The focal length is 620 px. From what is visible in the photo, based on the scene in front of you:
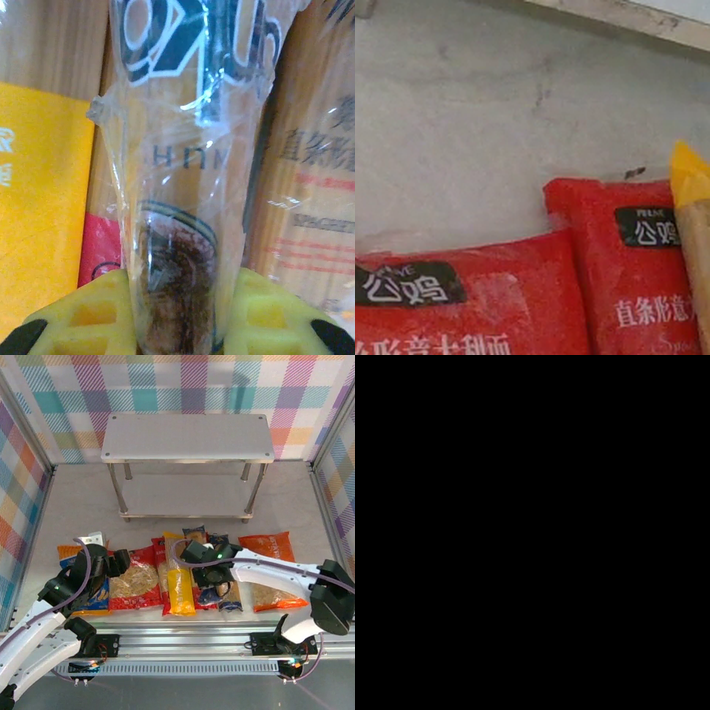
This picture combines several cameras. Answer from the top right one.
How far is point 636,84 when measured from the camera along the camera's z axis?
38.0 centimetres

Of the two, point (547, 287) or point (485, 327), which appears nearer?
point (485, 327)

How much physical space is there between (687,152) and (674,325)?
3.13 inches

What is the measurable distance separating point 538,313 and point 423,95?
0.432 feet

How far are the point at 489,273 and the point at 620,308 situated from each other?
0.06 m

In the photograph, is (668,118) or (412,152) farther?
(668,118)

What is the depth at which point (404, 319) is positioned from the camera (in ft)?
0.68

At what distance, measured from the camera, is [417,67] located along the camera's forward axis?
1.051 feet

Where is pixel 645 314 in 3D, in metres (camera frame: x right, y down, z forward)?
(0.047, 0.059, 0.271)

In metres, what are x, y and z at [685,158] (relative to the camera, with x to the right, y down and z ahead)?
(0.068, -0.008, 0.297)

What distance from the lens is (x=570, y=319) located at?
0.836 feet

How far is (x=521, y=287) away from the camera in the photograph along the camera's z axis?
245mm

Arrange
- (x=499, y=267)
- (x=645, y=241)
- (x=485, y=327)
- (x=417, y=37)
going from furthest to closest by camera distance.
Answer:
(x=417, y=37)
(x=645, y=241)
(x=499, y=267)
(x=485, y=327)

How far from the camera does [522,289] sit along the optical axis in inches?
9.65

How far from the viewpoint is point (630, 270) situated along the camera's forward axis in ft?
0.92

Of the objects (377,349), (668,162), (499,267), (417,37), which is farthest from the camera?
(668,162)

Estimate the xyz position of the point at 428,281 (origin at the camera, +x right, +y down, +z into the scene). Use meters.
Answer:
(-0.039, 0.039, 0.225)

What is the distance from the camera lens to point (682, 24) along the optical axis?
1.073 feet

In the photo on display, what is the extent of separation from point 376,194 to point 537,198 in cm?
8.2

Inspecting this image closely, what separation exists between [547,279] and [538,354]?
0.120ft

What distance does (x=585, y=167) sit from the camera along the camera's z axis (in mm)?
336

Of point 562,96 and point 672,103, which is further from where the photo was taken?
point 672,103

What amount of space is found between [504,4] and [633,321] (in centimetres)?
19.6
